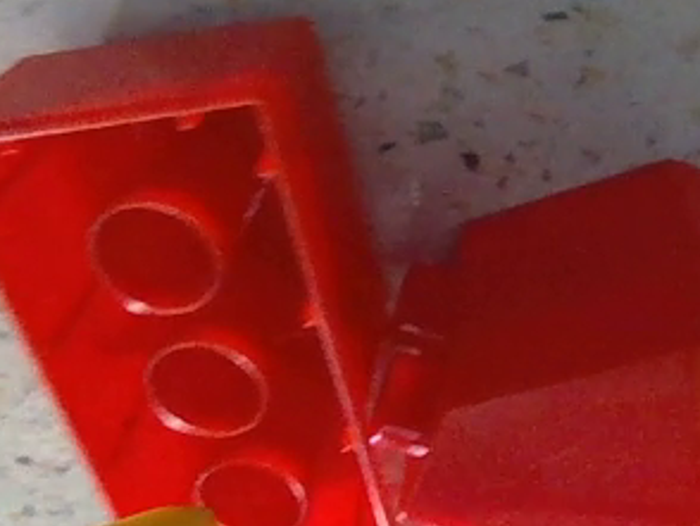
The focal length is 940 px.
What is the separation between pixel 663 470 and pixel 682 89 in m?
0.040

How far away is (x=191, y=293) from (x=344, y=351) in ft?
0.050

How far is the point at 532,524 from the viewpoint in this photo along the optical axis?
89 millimetres

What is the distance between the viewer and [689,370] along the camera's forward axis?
7.7cm

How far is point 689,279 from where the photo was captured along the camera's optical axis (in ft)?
0.269

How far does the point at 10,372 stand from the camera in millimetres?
131

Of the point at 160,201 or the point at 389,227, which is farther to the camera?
the point at 389,227

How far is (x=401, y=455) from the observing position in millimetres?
94

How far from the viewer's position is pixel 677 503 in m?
0.085

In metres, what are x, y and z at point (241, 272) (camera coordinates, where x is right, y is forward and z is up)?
(-0.010, 0.089, -0.001)

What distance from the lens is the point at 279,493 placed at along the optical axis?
0.342ft

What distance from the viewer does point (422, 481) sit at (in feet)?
0.289

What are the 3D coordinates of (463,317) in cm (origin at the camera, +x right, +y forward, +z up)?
(1.1, 9.3, -0.5)

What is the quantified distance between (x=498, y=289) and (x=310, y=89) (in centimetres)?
2.7

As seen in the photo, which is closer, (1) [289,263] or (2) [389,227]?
(1) [289,263]

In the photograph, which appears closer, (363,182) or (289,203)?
(289,203)

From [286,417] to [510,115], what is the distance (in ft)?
0.130
